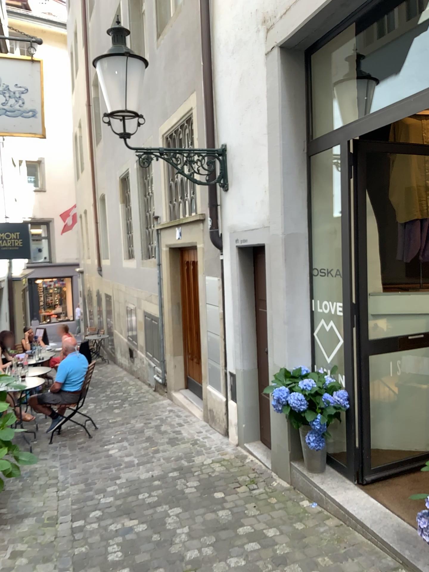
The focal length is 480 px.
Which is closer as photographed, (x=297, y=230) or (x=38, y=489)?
(x=297, y=230)

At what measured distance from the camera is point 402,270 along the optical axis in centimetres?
414

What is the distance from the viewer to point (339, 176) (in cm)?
332

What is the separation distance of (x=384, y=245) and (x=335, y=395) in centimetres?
149

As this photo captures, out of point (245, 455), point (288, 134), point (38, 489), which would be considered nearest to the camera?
point (288, 134)

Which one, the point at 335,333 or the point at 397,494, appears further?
the point at 335,333

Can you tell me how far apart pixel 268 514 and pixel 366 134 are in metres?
2.73

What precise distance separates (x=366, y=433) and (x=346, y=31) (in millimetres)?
2890

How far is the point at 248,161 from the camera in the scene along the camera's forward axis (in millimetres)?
4148

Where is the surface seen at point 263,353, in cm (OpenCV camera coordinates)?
(46, 65, 457)

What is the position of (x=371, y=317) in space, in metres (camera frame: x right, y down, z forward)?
(1.27, 0.27, 3.91)

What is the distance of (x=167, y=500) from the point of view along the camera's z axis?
3660 millimetres

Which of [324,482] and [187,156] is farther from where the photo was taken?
[187,156]

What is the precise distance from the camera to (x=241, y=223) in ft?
14.3

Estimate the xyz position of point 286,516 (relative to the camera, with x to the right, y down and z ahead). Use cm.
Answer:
(47, 156, 322)

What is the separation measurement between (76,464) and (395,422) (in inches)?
118

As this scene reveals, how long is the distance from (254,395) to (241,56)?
3.09 m

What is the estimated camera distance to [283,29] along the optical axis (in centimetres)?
333

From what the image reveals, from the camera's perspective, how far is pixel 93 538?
10.5 feet

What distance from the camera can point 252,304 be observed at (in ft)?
15.1

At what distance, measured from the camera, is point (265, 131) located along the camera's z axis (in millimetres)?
3727

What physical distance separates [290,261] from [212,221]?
1.45m

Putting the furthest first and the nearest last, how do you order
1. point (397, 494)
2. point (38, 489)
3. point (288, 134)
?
point (38, 489), point (288, 134), point (397, 494)
